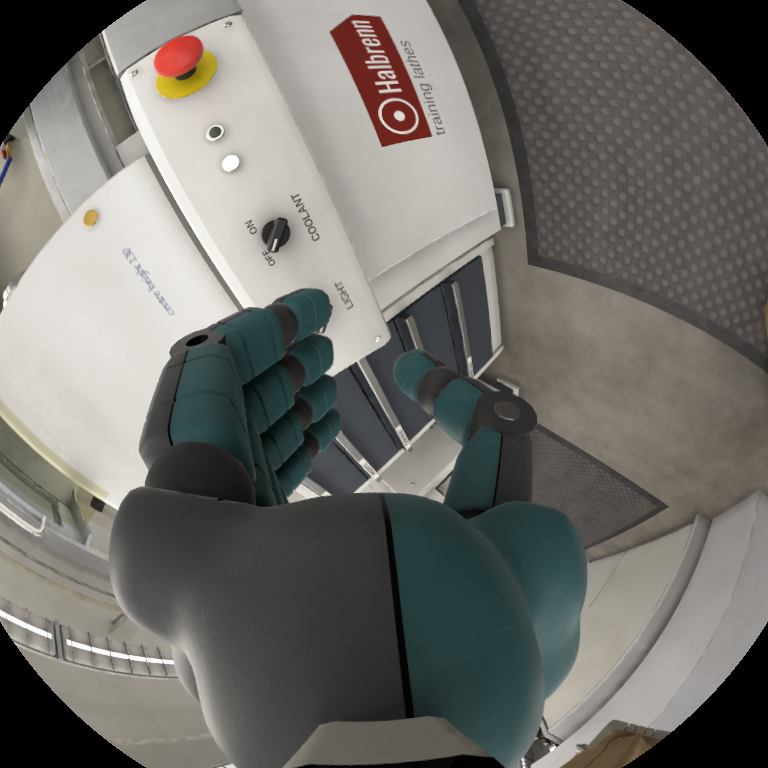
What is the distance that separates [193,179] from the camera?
140 mm

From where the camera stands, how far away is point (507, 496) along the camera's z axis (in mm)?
79

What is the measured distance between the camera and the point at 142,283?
233 millimetres

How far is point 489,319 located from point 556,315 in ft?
0.737

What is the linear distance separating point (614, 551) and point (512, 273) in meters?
1.875

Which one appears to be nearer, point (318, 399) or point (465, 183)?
point (318, 399)

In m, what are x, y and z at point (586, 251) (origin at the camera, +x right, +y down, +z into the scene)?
(0.486, -0.318, 0.471)

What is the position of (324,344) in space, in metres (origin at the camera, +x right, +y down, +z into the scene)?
(-0.034, -0.022, 0.151)

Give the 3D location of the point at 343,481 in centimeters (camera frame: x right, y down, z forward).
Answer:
(-11.3, 27.3, 72.3)

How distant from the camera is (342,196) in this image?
0.301 m

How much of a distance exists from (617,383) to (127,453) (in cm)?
118.6

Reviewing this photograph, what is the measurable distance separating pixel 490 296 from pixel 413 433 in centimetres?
50.7

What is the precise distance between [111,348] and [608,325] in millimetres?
1031

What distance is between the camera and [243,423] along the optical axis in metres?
0.071

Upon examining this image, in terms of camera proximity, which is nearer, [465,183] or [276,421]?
[276,421]

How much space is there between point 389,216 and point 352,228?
0.223 feet

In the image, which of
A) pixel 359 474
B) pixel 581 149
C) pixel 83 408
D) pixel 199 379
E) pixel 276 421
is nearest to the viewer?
pixel 199 379

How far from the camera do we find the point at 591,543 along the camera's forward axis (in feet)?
4.209

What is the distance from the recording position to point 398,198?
1.148ft

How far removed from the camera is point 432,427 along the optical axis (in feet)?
3.577

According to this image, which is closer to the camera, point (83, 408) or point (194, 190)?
point (194, 190)

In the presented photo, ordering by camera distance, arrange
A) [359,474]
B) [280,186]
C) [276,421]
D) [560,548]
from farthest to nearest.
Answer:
[359,474]
[280,186]
[276,421]
[560,548]

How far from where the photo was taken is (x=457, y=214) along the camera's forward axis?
1.417 feet
